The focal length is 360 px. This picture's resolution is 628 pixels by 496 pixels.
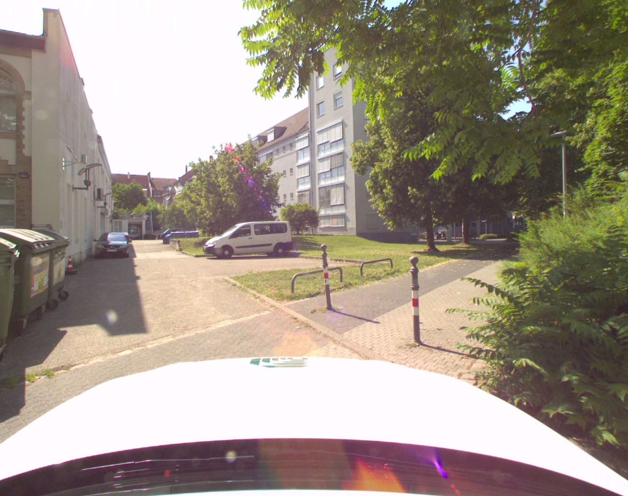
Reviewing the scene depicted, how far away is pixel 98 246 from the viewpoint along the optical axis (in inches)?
714

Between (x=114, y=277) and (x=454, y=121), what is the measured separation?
10203 mm

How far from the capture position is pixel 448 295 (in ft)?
24.3

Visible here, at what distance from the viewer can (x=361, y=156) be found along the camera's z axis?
2024 cm

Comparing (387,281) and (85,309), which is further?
(387,281)

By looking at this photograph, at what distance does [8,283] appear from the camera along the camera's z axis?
3.61 m

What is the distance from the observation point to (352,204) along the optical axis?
34.9 metres

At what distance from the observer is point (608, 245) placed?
10.3 feet

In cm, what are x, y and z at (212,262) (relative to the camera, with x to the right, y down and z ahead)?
(-467, 64, 1580)

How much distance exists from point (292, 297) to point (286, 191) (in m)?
38.9

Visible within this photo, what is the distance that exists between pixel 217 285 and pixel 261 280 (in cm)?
112

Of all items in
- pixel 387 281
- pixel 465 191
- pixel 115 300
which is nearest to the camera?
pixel 115 300

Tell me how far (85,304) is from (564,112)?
787 centimetres

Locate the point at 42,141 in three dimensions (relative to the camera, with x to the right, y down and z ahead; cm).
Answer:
(-897, -347, 1062)

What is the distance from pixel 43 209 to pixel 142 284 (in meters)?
5.26

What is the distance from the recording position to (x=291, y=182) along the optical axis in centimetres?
4383

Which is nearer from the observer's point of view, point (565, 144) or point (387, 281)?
point (565, 144)

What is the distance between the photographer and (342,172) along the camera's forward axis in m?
36.5

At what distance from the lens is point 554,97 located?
3.70 meters

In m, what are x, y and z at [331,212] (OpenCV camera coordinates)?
(1.67, -3.69, 37.73)

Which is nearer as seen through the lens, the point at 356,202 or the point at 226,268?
the point at 226,268

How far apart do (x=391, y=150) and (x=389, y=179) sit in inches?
57.4

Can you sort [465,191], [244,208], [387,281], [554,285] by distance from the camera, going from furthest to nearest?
[244,208]
[465,191]
[387,281]
[554,285]
